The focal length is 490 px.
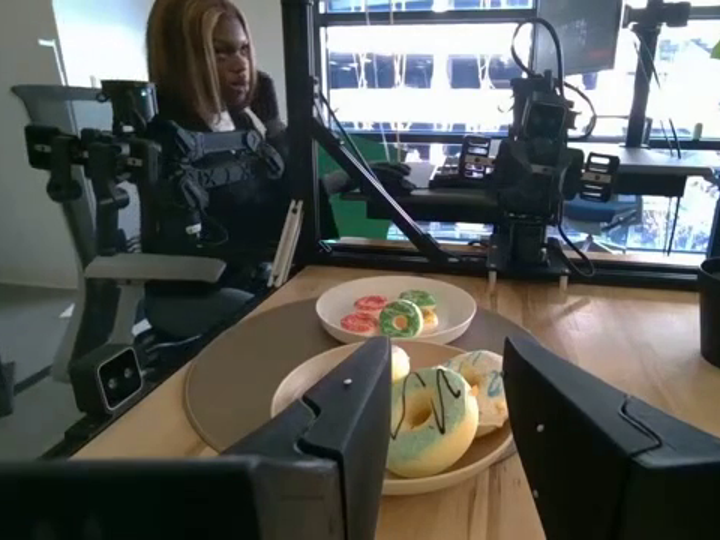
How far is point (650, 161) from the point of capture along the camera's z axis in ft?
3.40

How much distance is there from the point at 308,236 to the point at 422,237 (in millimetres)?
187

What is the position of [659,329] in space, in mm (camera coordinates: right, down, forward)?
(369, 73, 563)

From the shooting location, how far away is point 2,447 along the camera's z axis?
5.600ft

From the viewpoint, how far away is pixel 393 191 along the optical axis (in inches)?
40.39

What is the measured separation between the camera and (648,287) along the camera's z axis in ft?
2.27

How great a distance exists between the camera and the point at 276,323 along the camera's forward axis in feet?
2.01

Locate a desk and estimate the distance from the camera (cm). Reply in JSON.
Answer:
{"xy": [671, 162], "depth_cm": 100.5}

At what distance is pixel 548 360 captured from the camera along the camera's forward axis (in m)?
0.09

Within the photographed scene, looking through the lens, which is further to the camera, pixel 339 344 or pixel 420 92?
pixel 420 92

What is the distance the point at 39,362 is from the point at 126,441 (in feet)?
7.27

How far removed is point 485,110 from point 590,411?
3448 mm

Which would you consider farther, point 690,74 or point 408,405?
point 690,74

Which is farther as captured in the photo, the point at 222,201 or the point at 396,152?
the point at 396,152

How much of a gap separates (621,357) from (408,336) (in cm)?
23.5

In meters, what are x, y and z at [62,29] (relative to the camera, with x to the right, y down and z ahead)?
(-1.316, -1.072, 2.294)

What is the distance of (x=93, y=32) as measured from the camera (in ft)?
7.98

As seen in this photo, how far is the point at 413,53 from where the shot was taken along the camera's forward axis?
323.1 cm
